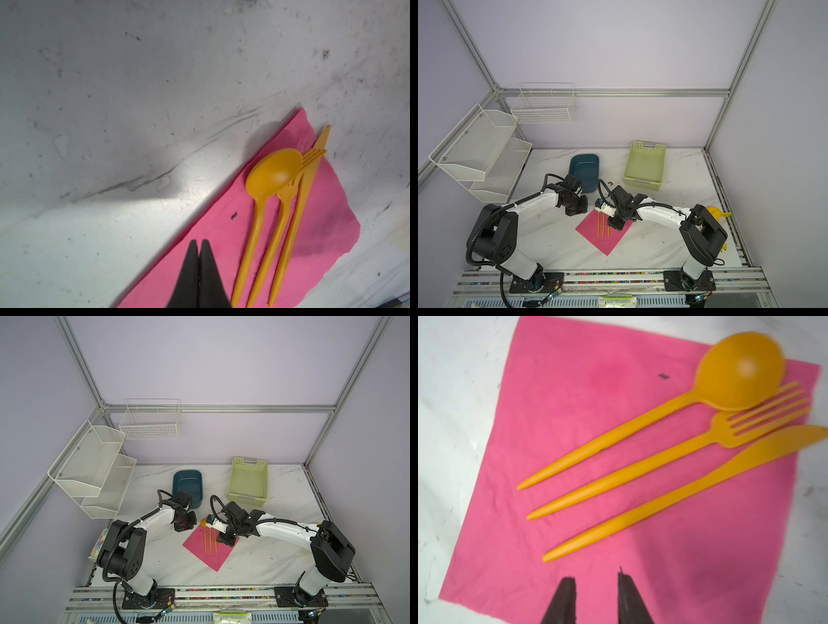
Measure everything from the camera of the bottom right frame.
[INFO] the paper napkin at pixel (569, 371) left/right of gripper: left
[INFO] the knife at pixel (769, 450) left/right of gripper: right
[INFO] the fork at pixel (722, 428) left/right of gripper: right
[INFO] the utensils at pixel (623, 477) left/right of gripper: right
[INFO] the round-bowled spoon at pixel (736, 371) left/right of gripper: right
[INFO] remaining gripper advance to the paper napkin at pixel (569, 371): 111 mm
